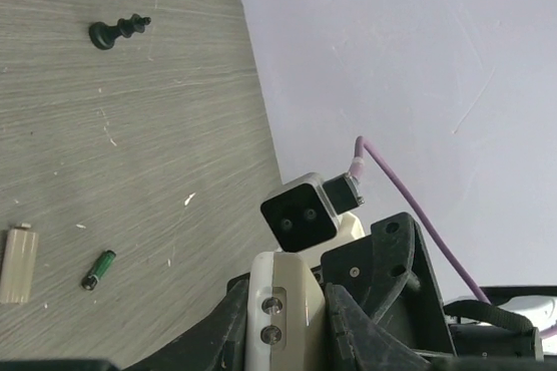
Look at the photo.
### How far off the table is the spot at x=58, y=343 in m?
0.000 m

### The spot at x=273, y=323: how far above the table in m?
0.281 m

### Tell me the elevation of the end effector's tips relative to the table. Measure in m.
0.268 m

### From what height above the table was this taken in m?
0.331 m

